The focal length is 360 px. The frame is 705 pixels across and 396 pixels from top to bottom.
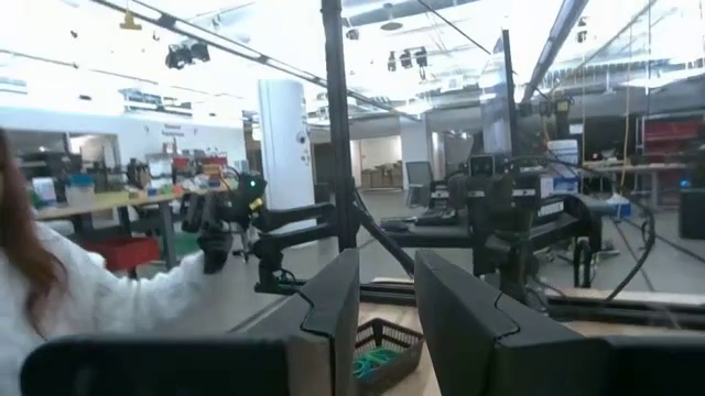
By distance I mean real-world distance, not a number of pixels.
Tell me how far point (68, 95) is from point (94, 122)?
16.05 inches

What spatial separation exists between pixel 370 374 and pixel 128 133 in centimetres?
550.1

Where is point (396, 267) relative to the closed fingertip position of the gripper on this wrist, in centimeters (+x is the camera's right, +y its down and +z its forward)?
(8.9, 14.5, 75.6)

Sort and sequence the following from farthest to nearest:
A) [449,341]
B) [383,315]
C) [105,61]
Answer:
[105,61] > [383,315] > [449,341]

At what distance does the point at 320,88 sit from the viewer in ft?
16.149

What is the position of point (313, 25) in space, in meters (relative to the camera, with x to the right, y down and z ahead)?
(-0.479, -2.012, 4.089)

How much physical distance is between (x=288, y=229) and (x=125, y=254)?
2.566 metres

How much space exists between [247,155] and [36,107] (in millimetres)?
2506

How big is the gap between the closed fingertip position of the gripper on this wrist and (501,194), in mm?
552

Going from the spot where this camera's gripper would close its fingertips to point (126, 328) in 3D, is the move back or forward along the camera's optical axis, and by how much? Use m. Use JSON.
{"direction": "forward", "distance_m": 0.507}

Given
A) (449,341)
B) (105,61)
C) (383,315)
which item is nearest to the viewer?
(449,341)

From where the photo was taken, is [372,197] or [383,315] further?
[372,197]

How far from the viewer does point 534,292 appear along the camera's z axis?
2.418 ft

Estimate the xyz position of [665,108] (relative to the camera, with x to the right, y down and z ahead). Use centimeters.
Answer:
(393.2, -116.8, 446.9)

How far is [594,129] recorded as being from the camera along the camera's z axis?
4668mm

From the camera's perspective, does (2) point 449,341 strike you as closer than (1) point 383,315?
Yes

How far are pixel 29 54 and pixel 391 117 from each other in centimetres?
438.3

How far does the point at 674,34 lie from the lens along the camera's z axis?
4.238 meters

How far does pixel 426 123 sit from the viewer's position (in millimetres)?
4951

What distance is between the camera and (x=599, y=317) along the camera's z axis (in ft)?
2.198

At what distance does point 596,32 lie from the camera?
4.313m

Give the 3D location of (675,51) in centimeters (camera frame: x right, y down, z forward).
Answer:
(387.7, -180.9, 427.8)

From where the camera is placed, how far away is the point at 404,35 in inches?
186.93

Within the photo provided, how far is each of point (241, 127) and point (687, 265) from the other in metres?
5.385

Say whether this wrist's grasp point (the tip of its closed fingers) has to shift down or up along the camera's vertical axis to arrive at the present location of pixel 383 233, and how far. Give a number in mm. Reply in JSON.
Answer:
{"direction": "down", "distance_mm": 57}

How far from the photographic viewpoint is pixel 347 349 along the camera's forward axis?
7.7 centimetres

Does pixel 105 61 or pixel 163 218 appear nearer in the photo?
pixel 163 218
